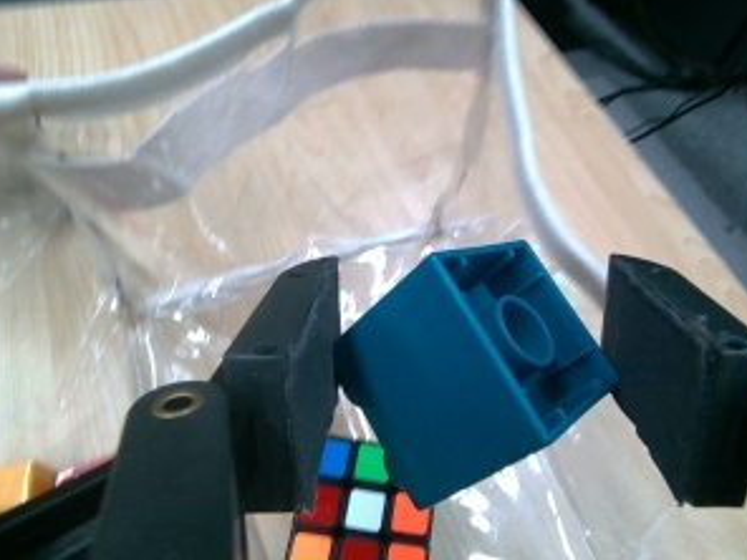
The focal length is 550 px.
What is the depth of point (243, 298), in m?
0.321
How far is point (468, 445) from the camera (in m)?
0.071
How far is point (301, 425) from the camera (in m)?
0.070
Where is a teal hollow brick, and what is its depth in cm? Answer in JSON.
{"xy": [475, 369], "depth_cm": 7.0}
